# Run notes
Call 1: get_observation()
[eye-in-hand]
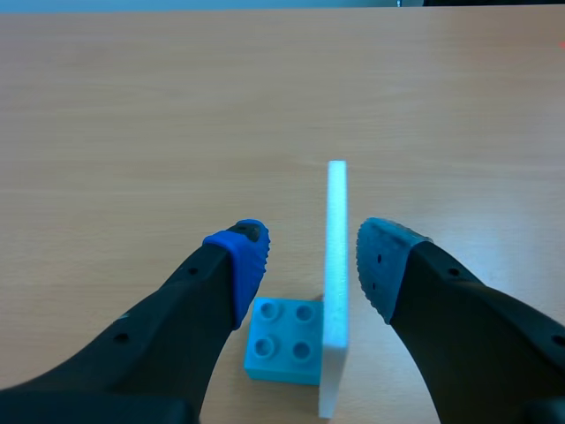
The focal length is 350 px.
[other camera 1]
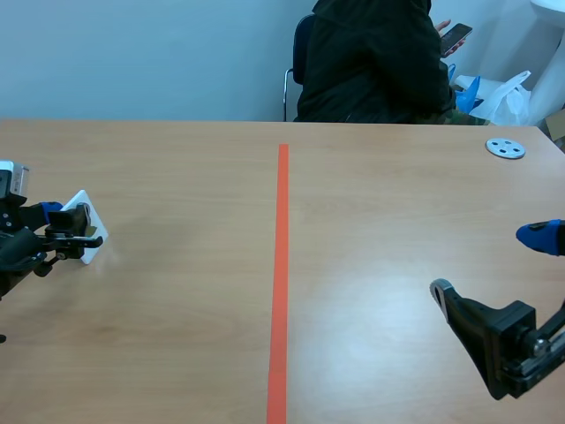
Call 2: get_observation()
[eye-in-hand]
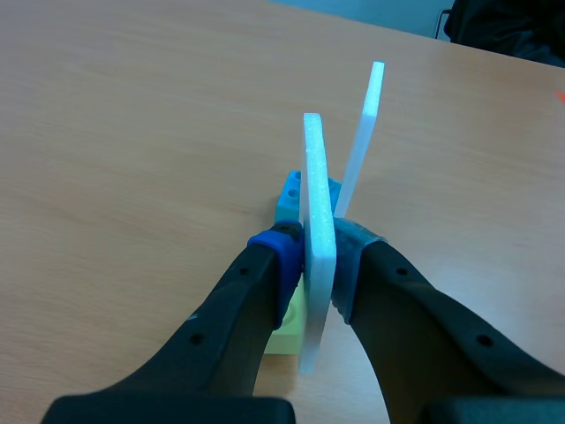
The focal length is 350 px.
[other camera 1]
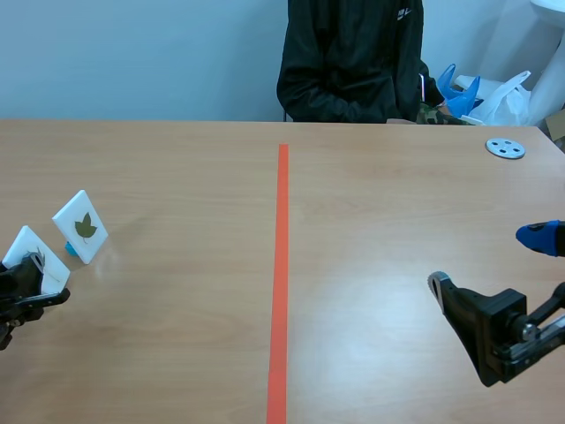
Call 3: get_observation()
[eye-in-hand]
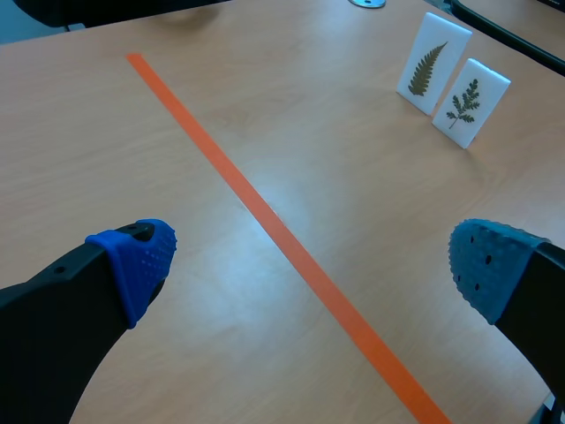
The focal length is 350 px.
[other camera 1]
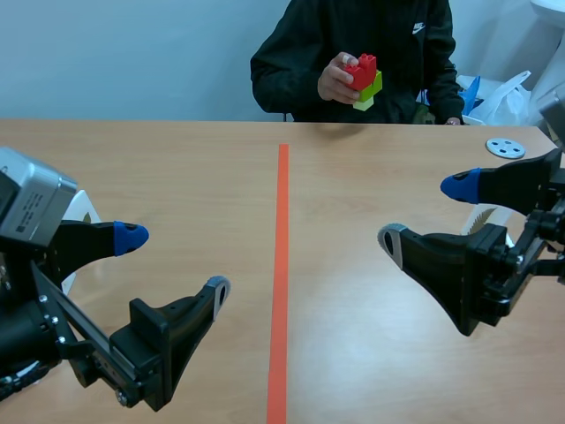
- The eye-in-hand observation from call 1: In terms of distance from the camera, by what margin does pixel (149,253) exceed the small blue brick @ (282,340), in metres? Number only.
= 0.052
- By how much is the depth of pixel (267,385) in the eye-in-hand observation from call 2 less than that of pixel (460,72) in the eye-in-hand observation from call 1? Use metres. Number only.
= 0.148
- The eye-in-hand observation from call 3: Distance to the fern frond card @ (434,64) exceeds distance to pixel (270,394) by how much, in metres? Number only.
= 0.168
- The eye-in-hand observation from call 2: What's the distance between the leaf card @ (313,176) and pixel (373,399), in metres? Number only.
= 0.107
